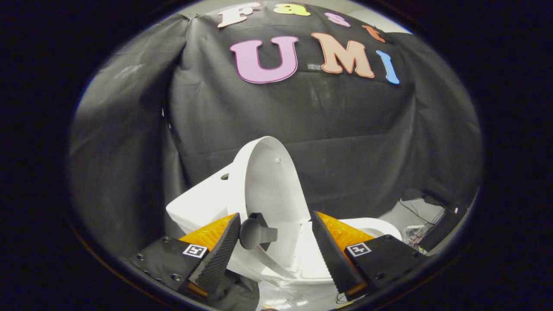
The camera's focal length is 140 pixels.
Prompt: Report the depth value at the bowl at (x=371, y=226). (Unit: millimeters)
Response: 396 mm

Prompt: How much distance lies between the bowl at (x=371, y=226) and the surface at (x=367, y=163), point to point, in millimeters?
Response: 434 mm

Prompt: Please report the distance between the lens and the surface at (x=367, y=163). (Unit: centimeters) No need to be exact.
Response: 70 cm

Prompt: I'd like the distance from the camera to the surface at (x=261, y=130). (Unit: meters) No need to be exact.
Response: 0.58 m

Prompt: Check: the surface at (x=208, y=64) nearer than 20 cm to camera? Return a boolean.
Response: false

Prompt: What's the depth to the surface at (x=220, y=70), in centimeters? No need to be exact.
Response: 45 cm

